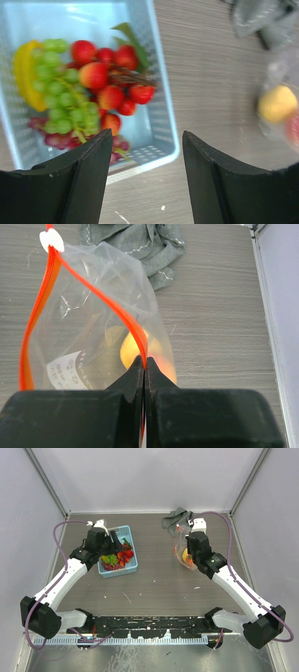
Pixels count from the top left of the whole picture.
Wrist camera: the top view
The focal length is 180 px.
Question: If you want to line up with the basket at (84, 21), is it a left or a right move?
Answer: left

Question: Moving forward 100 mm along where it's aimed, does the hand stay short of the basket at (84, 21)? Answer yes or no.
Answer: Yes.

